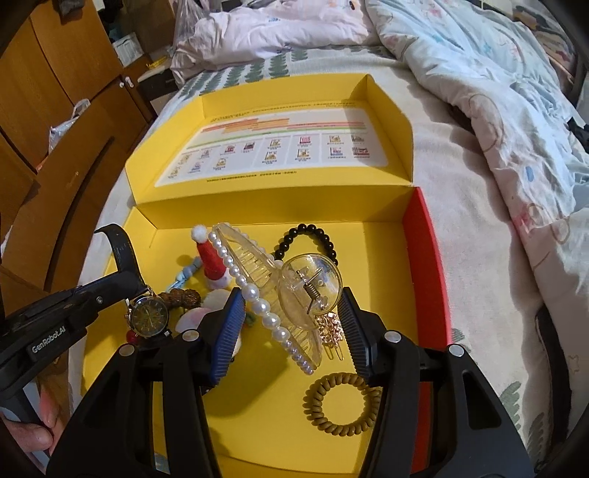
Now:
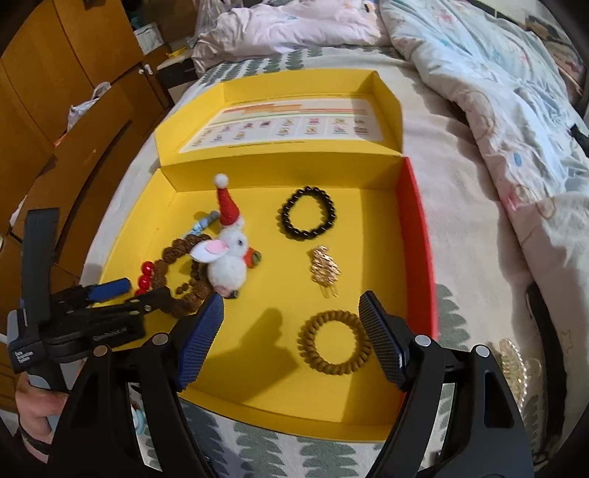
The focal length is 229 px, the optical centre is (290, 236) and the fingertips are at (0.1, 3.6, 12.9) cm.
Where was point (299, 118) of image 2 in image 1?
[288, 138]
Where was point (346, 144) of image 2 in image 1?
[346, 174]
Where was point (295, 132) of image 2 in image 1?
[284, 158]
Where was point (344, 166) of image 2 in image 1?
[344, 200]
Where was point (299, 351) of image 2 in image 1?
[305, 415]
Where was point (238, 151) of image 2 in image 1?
[219, 186]
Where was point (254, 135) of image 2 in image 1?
[237, 163]
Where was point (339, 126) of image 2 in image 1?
[334, 146]
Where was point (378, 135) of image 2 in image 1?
[381, 157]
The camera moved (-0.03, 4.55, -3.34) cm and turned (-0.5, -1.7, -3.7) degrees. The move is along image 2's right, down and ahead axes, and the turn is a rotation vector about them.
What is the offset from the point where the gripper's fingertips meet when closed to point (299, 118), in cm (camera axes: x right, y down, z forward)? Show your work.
Match in image 1: (288, 138)
Lens distortion: too large to triangulate
Depth by eye: about 29.9 cm
Right of the camera: about 1.3 cm
Down from the camera: about -17.0 cm
From the fingertips = (right, down, depth) - fingertips = (1.3, -17.0, 29.9) - (0.1, 3.6, 12.9) = (1.2, -20.6, 17.0) cm
Would the fingertips close on that exact spot? no
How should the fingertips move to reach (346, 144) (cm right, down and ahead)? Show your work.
Match in image 1: (346, 174)
Lens distortion: too large to triangulate
Depth by eye: about 23.5 cm
Right of the camera: about 6.2 cm
Down from the camera: about -10.2 cm
From the fingertips = (right, down, depth) - fingertips = (6.2, -10.2, 23.5) - (0.1, 3.6, 12.9) = (6.1, -13.8, 10.6) cm
Would the fingertips close on that exact spot? no
